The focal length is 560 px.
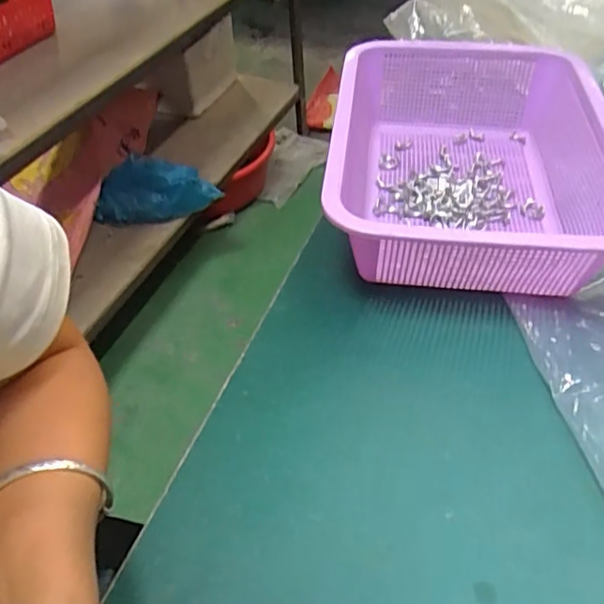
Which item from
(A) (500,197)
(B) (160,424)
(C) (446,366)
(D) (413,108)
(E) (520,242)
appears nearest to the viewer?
(E) (520,242)

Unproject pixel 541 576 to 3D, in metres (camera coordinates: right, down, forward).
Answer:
(0.125, 0.143, 0.294)

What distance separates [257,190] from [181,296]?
40.7 centimetres

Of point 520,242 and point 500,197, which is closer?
point 520,242

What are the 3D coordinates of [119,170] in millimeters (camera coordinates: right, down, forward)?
(-414, -299, 1281)

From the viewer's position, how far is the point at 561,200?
487 millimetres

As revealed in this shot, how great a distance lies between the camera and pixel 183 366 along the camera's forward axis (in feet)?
4.20

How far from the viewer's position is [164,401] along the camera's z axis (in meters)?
1.23

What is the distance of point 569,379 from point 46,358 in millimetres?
320

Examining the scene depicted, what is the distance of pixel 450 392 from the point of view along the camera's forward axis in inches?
14.71

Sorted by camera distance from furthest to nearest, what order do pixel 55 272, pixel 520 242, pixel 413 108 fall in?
pixel 413 108
pixel 520 242
pixel 55 272

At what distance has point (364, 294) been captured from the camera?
434 millimetres

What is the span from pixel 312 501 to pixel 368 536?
0.04 meters

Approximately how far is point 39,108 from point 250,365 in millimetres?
1228

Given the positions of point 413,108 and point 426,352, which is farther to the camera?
point 413,108

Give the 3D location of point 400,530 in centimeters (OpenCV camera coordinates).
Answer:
(5.5, 12.6, 31.2)

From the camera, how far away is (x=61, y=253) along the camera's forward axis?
307 millimetres

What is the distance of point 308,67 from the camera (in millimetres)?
2188

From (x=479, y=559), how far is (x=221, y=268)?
49.68 inches

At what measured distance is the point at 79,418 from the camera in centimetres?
31.1

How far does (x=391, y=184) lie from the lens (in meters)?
0.51

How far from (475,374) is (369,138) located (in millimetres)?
302

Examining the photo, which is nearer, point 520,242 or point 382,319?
point 520,242
